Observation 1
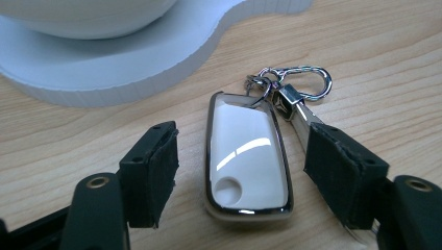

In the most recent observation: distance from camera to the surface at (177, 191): 11.4 cm.
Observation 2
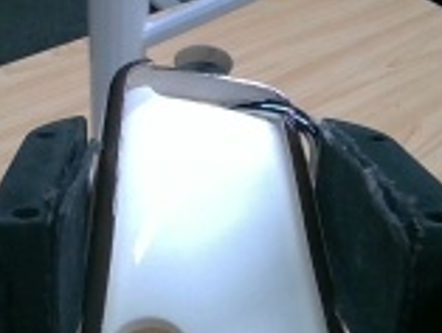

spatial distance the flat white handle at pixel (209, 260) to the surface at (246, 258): 0.5 cm.
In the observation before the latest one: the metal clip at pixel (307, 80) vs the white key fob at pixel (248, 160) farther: The metal clip.
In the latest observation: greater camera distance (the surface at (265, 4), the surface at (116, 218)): The surface at (265, 4).
